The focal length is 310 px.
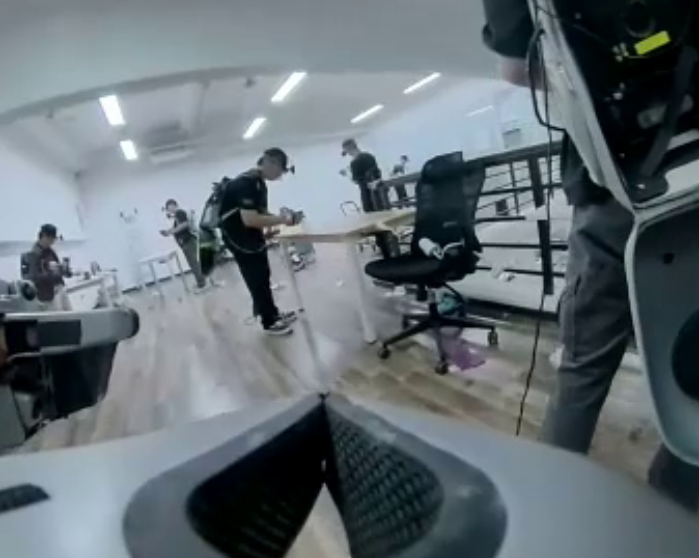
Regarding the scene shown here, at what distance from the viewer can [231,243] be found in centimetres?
230.4

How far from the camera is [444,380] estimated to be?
1524 mm

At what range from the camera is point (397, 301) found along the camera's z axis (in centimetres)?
263.1

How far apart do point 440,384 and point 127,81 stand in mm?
2595

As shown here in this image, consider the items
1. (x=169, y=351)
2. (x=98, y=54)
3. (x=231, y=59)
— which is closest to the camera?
(x=98, y=54)

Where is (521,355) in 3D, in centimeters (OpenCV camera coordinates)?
(89.0, 41.0, 152.8)

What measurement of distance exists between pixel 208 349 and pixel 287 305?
2.895ft

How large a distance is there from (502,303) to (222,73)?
2610mm

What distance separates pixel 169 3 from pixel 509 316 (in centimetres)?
319.9

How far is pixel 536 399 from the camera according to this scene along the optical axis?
121.7cm

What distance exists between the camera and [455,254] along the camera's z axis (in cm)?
160.2

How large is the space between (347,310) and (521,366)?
1.513 m

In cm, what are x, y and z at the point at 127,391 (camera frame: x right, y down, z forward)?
(-155.7, 84.2, 189.9)

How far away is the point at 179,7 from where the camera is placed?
5.070ft

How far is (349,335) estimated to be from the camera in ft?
7.371

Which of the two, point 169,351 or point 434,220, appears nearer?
point 434,220

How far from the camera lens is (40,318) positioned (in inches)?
6.90

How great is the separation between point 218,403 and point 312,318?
1.152m

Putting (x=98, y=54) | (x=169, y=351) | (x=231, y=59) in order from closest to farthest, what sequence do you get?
1. (x=98, y=54)
2. (x=231, y=59)
3. (x=169, y=351)

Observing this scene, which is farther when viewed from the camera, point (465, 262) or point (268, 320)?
point (268, 320)

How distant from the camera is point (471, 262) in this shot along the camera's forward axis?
1.621 metres

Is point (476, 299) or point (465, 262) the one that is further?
point (476, 299)

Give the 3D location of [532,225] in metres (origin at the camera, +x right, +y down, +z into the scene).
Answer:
(1.196, -0.327, 1.882)
